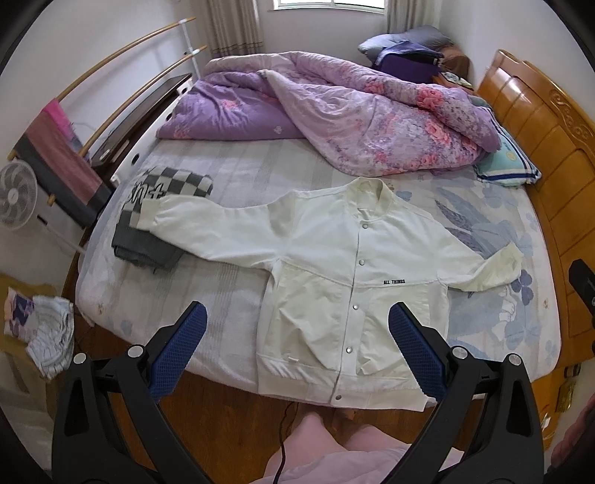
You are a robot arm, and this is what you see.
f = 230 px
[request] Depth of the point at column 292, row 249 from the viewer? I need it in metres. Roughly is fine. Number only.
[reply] 0.63
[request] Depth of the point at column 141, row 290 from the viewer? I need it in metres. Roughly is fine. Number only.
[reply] 0.60
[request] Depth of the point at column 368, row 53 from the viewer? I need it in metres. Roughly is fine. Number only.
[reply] 1.57
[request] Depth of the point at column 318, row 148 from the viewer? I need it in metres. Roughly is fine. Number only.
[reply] 0.80
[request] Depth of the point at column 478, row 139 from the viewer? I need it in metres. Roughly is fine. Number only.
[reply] 0.60
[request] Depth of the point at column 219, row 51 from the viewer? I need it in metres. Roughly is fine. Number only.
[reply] 2.15
